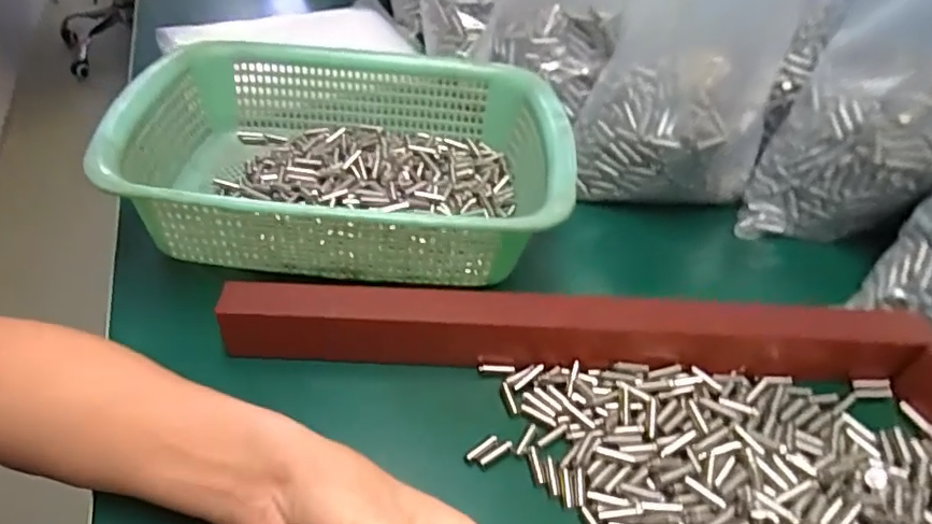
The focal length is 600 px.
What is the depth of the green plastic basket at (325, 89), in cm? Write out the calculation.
Edges: (89, 144), (577, 184)
Physical span ≈ 35.7 cm
Apparent span = √((577 - 89)² + (184 - 144)²) = 490 px
Depth = focal length · physical span / apparent span = 600 · 35.7 / 490 = 43.7 cm
